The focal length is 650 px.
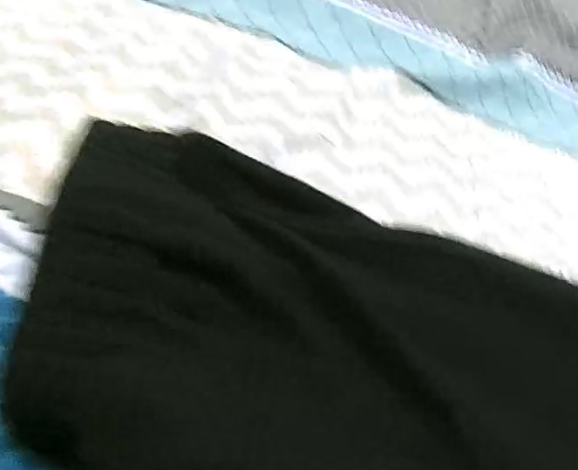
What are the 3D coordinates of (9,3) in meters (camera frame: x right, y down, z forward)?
(-0.223, -0.180, 0.444)

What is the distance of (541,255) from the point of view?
390 mm

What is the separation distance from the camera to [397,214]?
0.386 m

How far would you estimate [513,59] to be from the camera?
21.87 inches

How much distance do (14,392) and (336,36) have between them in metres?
0.407

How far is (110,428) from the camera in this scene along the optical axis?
0.207 m

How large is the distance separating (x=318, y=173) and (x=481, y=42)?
27.0 cm

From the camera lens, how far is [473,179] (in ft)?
1.451

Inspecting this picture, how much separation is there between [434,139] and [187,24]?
8.30 inches

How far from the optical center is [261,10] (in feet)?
1.718

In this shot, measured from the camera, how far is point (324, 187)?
37.8 centimetres

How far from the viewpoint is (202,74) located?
432mm

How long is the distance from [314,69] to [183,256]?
0.877 feet

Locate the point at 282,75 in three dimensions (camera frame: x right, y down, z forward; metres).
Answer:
(-0.008, -0.115, 0.462)

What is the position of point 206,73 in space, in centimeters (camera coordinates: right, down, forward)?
(-6.0, -11.0, 43.7)

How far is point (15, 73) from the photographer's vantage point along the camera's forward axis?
376 mm
